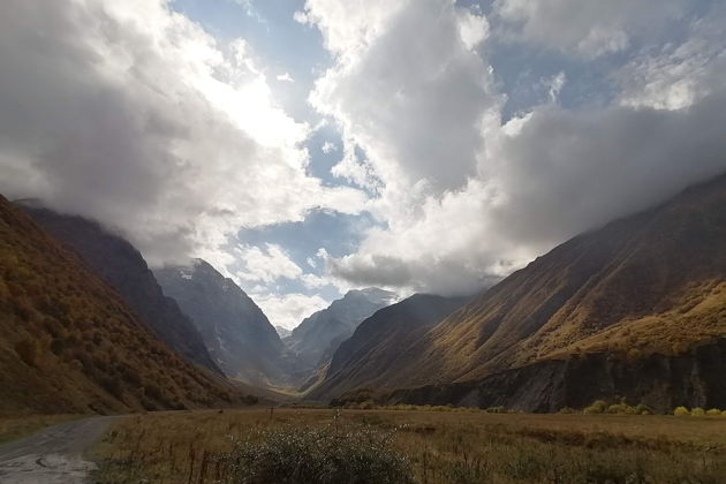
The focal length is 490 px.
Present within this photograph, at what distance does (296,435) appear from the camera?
41.6 ft

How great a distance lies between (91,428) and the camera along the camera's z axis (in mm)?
27797

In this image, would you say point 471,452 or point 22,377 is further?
point 22,377

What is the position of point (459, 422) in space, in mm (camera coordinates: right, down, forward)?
(7565, 14178, 38656)

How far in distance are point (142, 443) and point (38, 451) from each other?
12.7ft

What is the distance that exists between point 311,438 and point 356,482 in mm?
1679

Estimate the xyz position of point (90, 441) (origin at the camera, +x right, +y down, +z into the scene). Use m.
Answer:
(-11.73, 8.61, 21.17)

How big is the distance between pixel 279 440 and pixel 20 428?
19715 millimetres

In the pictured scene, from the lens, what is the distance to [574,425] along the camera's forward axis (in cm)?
3756

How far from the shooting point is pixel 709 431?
1363 inches

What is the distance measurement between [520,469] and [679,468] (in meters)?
5.58

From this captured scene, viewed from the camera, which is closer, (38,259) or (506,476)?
(506,476)

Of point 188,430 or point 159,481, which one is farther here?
point 188,430

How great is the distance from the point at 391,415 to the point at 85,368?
1371 inches

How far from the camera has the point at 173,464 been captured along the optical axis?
49.8 feet

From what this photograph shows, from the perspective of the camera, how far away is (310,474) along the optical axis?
11.3m

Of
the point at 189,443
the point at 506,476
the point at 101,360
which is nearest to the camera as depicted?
the point at 506,476

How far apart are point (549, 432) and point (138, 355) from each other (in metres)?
65.3

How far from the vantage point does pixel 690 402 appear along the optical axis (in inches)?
2995

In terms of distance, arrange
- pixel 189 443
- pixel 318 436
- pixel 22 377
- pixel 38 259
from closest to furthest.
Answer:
pixel 318 436 < pixel 189 443 < pixel 22 377 < pixel 38 259

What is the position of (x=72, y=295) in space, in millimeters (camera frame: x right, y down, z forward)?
(-42052, 7744, 71062)

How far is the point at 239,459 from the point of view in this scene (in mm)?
12406

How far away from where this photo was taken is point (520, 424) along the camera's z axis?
37.2 m
